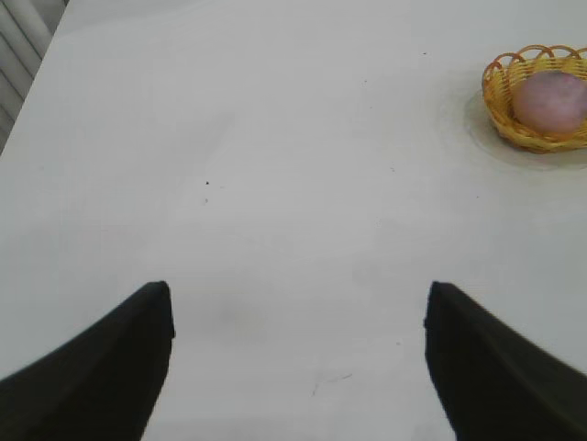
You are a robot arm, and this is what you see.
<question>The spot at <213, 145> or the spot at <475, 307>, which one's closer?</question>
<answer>spot at <475, 307></answer>
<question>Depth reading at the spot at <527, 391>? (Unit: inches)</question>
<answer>3.0</answer>
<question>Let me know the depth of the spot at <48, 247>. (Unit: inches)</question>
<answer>15.4</answer>
